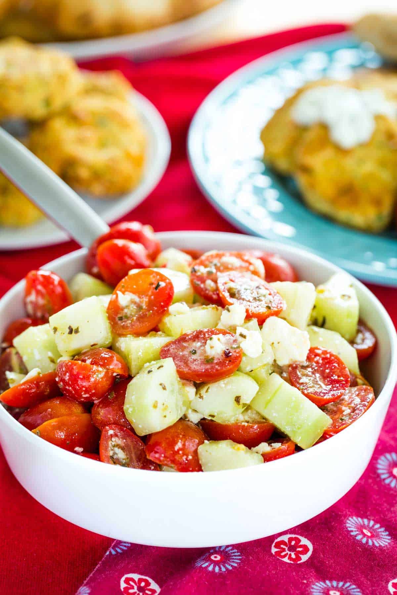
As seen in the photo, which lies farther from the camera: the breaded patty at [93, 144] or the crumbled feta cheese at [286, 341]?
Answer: the breaded patty
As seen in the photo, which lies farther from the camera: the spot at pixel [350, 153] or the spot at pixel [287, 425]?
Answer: the spot at pixel [350, 153]
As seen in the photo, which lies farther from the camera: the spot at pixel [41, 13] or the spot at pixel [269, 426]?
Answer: the spot at pixel [41, 13]
